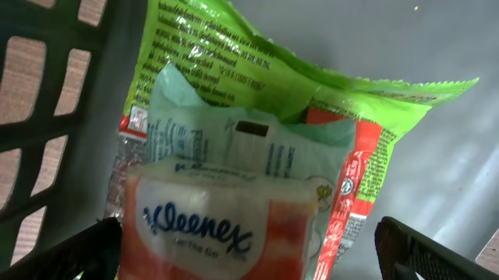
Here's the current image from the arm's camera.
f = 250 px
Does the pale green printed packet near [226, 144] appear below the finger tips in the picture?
no
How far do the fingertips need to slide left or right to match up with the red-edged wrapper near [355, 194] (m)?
0.051 right
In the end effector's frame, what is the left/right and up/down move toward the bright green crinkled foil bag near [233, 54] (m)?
0.006 left, 0.059 up
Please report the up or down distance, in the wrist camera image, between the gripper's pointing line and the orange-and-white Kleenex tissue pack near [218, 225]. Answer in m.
0.023 up
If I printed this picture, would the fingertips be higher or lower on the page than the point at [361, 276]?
higher
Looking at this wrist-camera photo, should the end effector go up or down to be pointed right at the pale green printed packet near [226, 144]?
up
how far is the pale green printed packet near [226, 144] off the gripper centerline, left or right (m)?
0.007 left
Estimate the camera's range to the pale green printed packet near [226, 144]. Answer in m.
0.082
